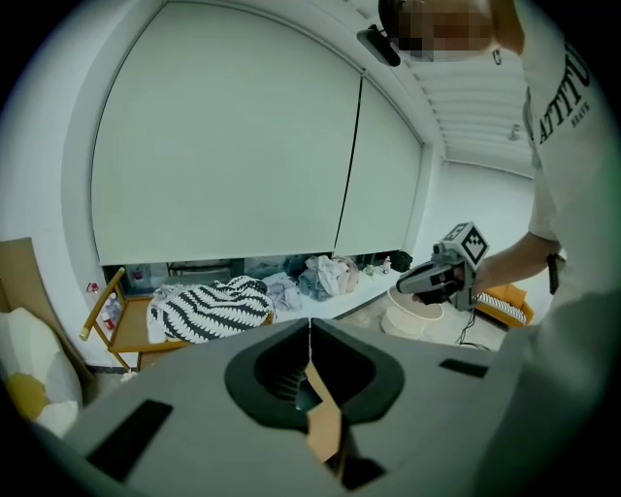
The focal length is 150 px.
Is the camera more than 900 mm away from the spot at (335,307)?
Answer: yes
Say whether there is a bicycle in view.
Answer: No
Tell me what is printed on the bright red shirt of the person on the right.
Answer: The shirt is white, not red; its lettering starts with "ATTITU".
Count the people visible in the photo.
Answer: One
i need the depth for the zebra-striped blanket at (212,305)
Answer: around 520 mm
Camera distance of the spot at (223,146)?
Answer: around 620 mm
